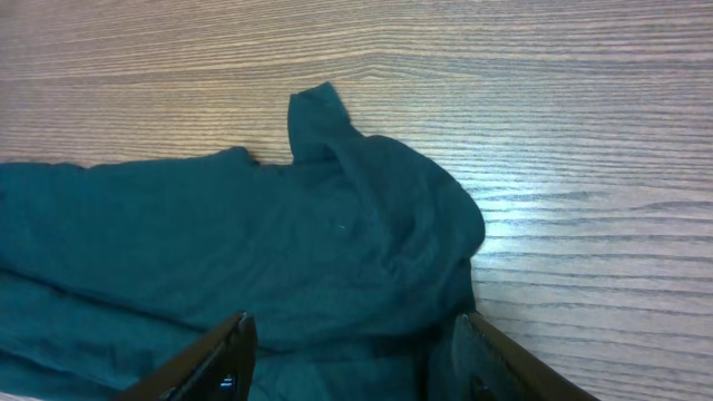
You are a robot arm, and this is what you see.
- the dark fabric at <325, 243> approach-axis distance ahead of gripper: 6.1 in
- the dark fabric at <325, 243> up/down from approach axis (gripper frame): down 2.7 in
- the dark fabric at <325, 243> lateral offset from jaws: left 0.8 in
